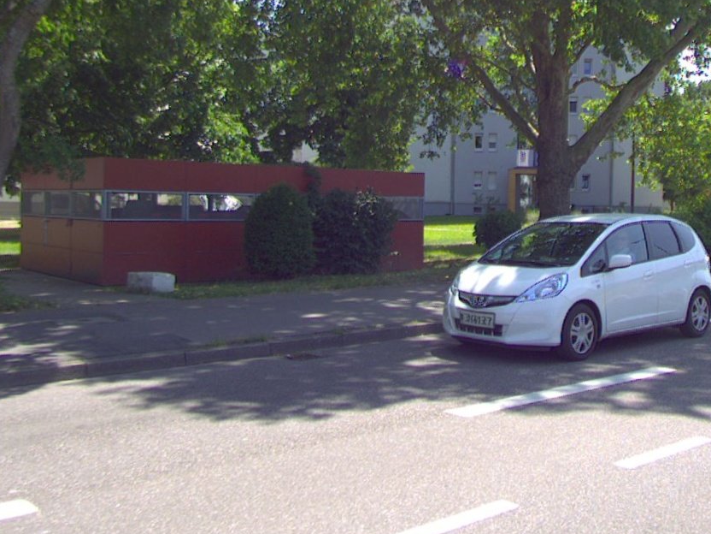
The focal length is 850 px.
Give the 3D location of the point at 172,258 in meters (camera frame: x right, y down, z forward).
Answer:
(-3.47, -0.17, 16.38)

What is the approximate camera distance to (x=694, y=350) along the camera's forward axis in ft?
30.2

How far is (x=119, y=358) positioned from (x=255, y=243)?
733 centimetres

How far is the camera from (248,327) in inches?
397

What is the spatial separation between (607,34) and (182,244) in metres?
10.0

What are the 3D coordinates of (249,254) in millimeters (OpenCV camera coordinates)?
(-1937, -226, 15793)

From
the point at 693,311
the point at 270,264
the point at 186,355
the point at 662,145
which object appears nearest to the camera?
the point at 186,355

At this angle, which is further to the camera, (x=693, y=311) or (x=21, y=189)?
(x=21, y=189)

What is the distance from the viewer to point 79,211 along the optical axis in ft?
54.1

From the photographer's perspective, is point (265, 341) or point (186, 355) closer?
point (186, 355)

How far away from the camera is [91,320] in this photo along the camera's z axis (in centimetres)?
1022

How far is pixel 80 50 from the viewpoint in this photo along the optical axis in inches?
800

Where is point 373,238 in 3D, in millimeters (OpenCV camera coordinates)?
(388, -568, 17297)

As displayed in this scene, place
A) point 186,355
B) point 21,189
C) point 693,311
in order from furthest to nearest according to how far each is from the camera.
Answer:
point 21,189 → point 693,311 → point 186,355

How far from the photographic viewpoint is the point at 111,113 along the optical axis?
73.5 ft

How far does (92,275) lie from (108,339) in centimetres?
715

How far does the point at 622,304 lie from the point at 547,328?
113 cm

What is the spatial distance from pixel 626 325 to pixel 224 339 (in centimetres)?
441

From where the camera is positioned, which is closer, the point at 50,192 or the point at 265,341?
the point at 265,341

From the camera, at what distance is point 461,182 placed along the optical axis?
59854mm

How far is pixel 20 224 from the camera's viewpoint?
1922 cm

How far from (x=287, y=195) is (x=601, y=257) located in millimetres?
7501

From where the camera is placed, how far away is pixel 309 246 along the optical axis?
18312mm
